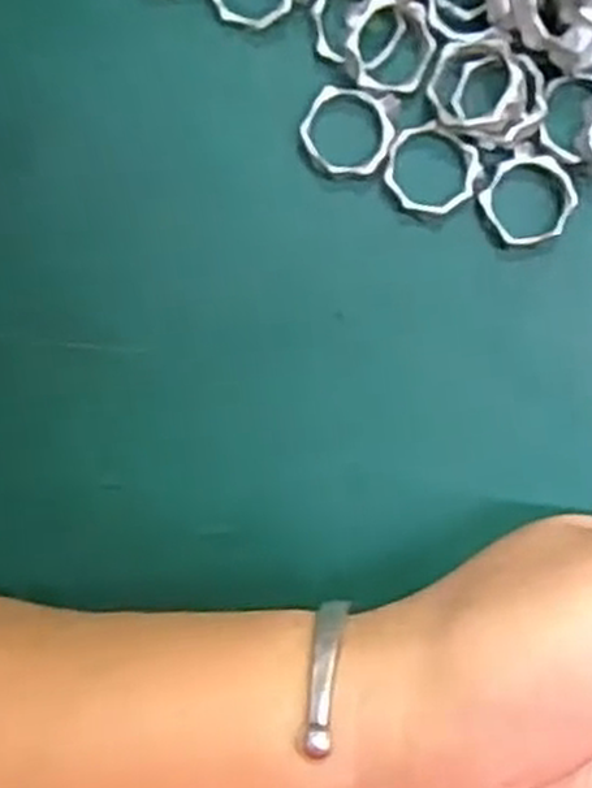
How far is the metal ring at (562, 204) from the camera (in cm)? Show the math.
Endpoints: (476, 200), (579, 200)
Physical span ≈ 2.4 cm
Span in pixels = 579 - 476 = 103 px
Focal length ≈ 1020 px
Distance = focal length · physical span / span in pixels = 1020 · 2.4 / 103 = 23.8 cm
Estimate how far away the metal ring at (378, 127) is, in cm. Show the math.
Endpoints: (298, 131), (396, 131)
Physical span ≈ 2.3 cm
Span in pixels = 396 - 298 = 98 px
Distance = focal length · physical span / span in pixels = 1020 · 2.3 / 98 = 23.9 cm
